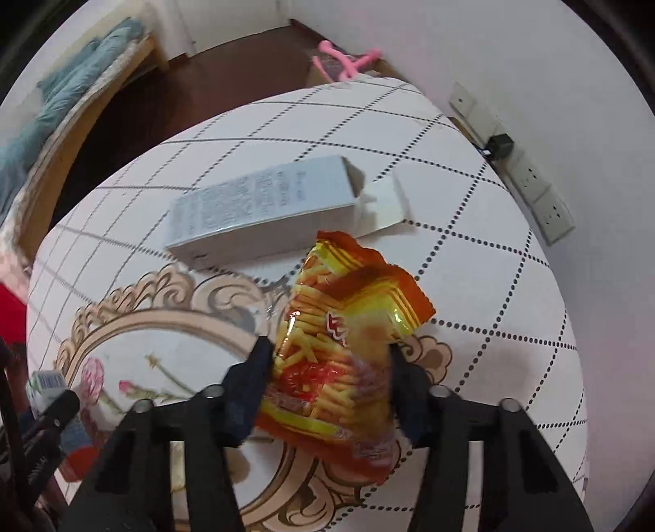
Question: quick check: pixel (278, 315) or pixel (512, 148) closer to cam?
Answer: pixel (278, 315)

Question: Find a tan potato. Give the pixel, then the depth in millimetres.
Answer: Not found.

